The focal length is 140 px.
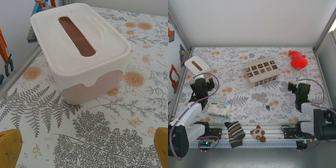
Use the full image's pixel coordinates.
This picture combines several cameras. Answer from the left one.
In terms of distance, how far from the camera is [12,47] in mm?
353

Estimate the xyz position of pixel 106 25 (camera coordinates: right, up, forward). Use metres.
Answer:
(0.040, 0.103, 0.240)

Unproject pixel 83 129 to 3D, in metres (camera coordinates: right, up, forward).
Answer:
(-0.001, -0.074, 0.224)

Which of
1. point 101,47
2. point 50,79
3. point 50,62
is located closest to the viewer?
point 50,62

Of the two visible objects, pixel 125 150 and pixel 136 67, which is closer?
pixel 125 150

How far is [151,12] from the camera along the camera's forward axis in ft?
1.49

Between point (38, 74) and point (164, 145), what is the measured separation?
0.27 m

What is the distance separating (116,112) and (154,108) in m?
0.07

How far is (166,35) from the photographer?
1.181 feet

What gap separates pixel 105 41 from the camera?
0.22 meters

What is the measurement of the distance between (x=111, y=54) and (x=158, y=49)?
0.636 ft

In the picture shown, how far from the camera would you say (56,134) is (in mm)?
221

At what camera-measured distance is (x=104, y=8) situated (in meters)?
0.46

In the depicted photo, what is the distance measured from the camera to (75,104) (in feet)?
0.80

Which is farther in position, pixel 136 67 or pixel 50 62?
pixel 136 67

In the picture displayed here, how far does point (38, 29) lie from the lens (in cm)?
24.5

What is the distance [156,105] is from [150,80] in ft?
0.19

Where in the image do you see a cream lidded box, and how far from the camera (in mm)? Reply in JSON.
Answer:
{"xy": [79, 49], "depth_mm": 218}
